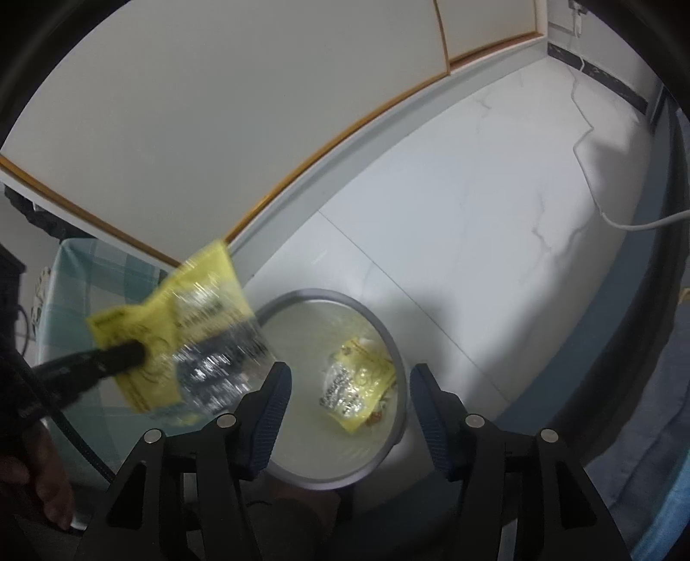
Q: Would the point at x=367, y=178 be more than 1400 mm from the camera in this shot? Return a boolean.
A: false
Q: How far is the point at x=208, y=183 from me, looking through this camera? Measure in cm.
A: roughly 38 cm
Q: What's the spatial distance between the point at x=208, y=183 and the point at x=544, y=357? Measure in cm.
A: roughly 66 cm
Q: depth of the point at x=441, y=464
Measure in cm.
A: roughly 7 cm
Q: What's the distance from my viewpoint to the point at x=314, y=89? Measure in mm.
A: roughly 364 mm
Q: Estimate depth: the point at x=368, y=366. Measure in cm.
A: roughly 42 cm
